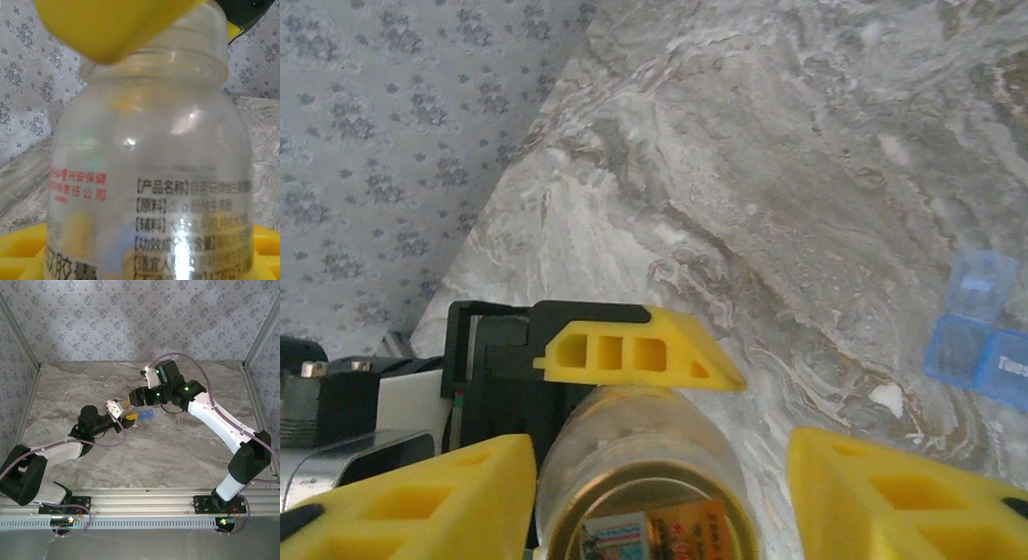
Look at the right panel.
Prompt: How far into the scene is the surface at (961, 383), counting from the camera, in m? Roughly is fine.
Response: 0.26 m.

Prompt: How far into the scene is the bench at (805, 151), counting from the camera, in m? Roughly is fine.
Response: 0.37 m.

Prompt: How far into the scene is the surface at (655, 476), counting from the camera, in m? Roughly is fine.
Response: 0.08 m.

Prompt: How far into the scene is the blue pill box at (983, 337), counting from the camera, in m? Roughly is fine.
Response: 0.26 m.

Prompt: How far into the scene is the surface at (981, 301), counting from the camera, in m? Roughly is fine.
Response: 0.28 m.

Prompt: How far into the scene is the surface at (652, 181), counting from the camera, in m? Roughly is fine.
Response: 0.46 m.

